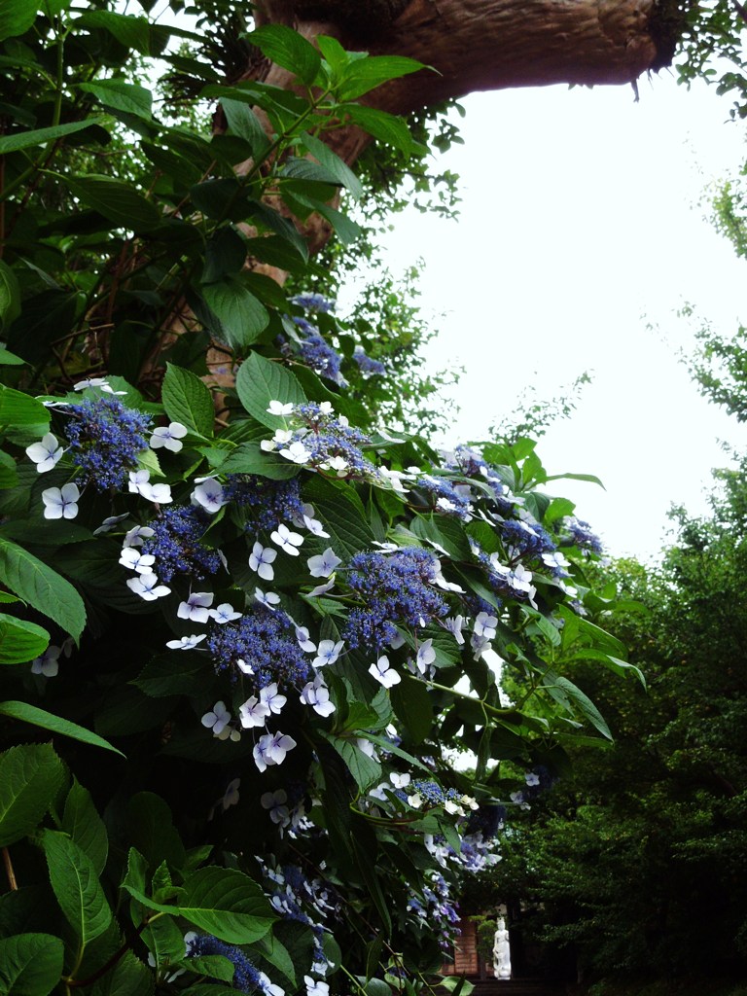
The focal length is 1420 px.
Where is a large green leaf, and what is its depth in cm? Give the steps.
Pixel: (212, 902)
Edge pixels: (126, 875), (274, 919)
Apparent size = √((274 - 126)² + (919 - 875)²) = 154 px
Actual size ≈ 13.6 cm
Depth = focal length · actual size / apparent size = 1420 · 13.6 / 154 = 125.4 cm
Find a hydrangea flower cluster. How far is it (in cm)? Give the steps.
Pixel: (323, 442)
Edge pixels: (271, 409), (375, 469)
Apparent size = √((375 - 271)² + (469 - 409)²) = 120 px
Actual size ≈ 11.7 cm
Depth = focal length · actual size / apparent size = 1420 · 11.7 / 120 = 138.4 cm
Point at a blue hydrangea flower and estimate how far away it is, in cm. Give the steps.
Pixel: (260, 649)
Edge pixels: (209, 633), (307, 662)
Apparent size = √((307 - 209)² + (662 - 633)²) = 102 px
Actual size ≈ 9.7 cm
Depth = focal length · actual size / apparent size = 1420 · 9.7 / 102 = 135.0 cm
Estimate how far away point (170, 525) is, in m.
1.35
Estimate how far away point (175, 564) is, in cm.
133.0
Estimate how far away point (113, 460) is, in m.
1.35
